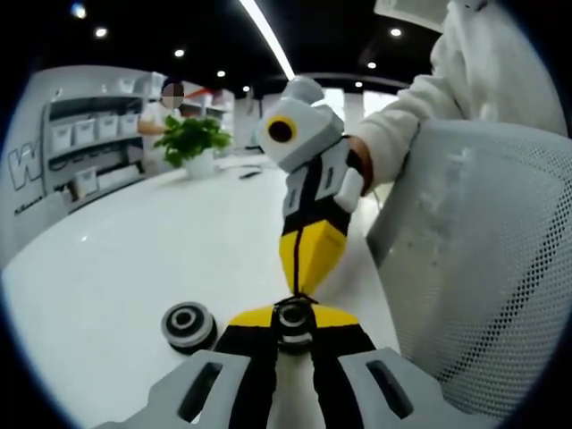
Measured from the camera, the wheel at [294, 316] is 0.119m away.
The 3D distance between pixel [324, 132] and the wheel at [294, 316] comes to 0.150m.
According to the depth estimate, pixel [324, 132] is 0.153m from the camera.
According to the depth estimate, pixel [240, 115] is 4.424m from the camera.
